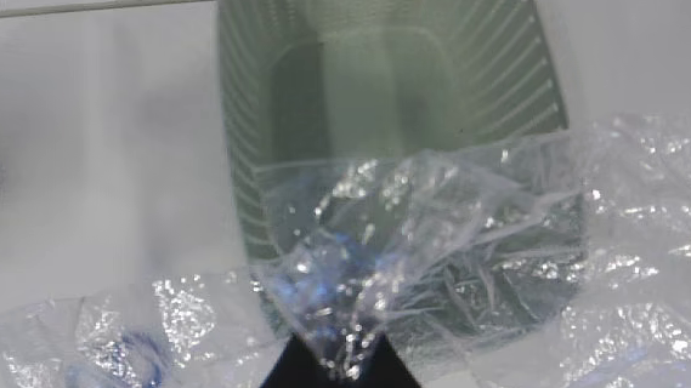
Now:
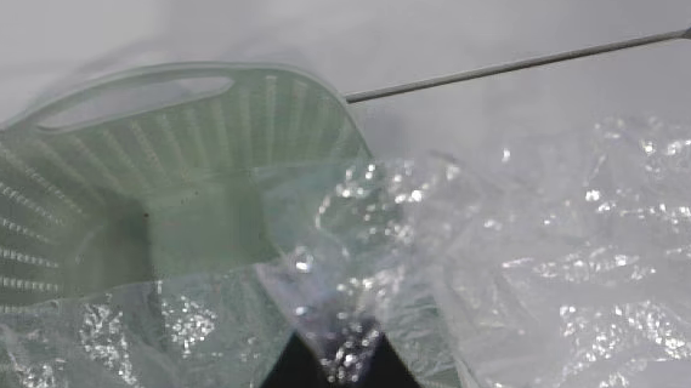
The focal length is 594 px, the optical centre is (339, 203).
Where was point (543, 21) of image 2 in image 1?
out of view
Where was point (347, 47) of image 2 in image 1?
out of view
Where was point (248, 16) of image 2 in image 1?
out of view
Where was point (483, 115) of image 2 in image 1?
out of view
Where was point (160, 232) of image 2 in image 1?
[335, 54]
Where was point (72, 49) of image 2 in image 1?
out of view
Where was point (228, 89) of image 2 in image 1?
out of view
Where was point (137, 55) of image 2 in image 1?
out of view
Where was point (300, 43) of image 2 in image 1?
out of view
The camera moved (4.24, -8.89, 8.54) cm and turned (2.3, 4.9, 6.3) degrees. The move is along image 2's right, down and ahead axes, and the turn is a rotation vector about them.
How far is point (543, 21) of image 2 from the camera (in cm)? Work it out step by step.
In image 1: out of view, so can't triangulate
Estimated depth: about 33.0 cm
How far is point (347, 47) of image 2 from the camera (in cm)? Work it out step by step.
In image 1: out of view, so can't triangulate
Estimated depth: about 31.6 cm
